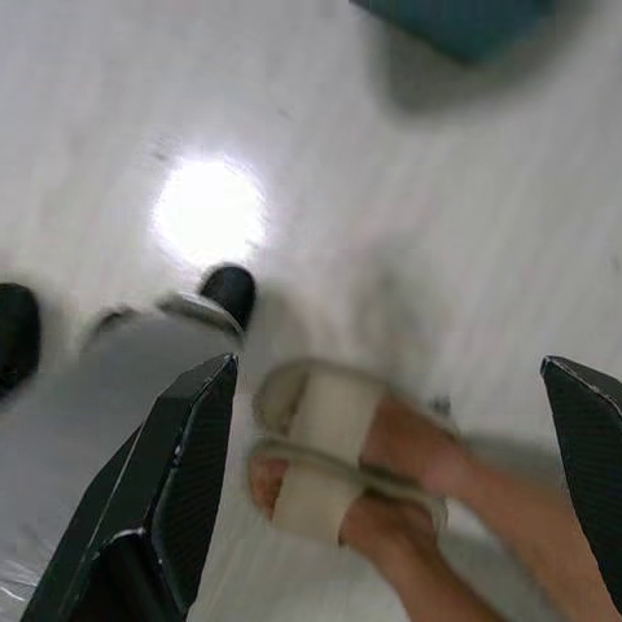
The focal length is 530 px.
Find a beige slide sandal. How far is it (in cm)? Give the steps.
Position in the image: (320, 486)
Opposite edges: (330, 543), (354, 469)
Size in the image = √((354 − 330)² + (543 − 469)²) = 78 px
Real size ≈ 8.9 cm
Depth = focal length × real size / size in the image = 530 × 8.9 / 78 = 60.5 cm
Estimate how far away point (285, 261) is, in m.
0.650
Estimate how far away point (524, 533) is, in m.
0.559
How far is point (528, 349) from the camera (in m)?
0.697
